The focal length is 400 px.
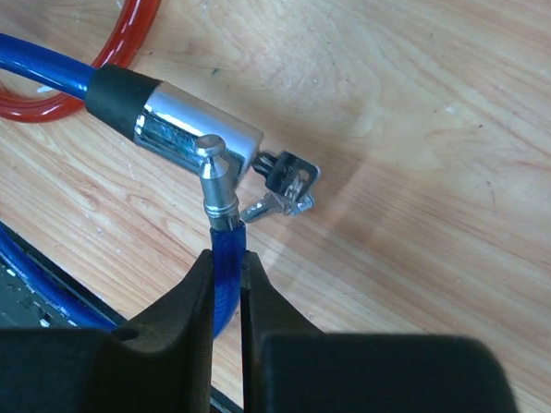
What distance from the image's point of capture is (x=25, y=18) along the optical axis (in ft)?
0.660

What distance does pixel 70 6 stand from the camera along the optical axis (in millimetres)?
191

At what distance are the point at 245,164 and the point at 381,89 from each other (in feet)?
0.215

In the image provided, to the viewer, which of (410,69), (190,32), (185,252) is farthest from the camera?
(185,252)

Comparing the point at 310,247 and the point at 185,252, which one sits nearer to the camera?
the point at 310,247

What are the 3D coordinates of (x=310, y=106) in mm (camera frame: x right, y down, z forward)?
(14, -41, 166)

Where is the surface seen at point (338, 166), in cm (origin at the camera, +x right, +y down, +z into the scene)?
(2.6, -1.7, 16.9)

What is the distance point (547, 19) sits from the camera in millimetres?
135

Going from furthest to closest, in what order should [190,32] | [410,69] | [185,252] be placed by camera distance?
[185,252]
[190,32]
[410,69]

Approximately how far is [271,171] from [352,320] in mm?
85

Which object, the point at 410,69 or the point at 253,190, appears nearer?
the point at 410,69

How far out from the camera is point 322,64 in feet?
0.526

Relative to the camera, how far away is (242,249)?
138 millimetres

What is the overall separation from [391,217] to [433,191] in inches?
0.75

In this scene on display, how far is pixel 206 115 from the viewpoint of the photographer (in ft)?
0.420

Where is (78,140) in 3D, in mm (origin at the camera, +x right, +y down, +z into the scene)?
(-109, -36, 211)

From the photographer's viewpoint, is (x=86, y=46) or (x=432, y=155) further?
(x=86, y=46)

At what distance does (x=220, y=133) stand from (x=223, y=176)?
0.051 feet

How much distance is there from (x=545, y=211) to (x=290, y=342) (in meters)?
0.151

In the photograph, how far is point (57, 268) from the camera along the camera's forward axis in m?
0.247

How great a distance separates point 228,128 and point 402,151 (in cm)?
7.2

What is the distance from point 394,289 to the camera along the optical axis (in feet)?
0.576

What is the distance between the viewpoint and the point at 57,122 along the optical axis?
21.3 centimetres
